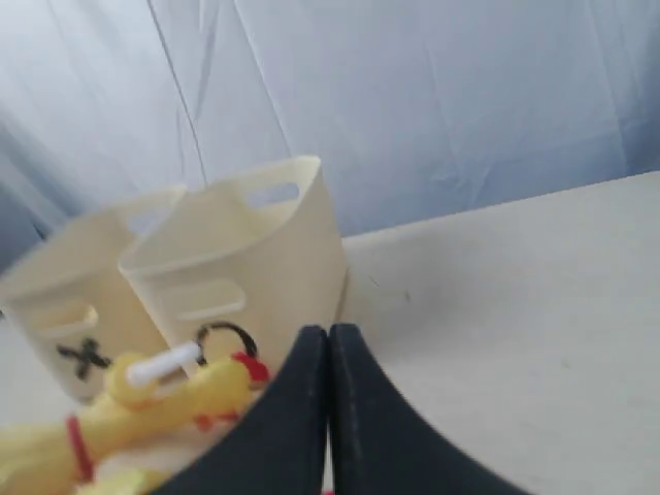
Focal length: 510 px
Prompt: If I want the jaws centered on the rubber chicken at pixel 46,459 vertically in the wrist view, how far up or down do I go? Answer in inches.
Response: down by 8.3

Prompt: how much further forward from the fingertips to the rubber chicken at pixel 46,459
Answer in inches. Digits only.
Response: 7.3

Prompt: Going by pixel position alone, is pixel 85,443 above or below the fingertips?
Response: below

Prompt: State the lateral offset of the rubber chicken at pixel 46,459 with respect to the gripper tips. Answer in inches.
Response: left by 7.8

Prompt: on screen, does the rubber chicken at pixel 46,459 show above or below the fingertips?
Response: below

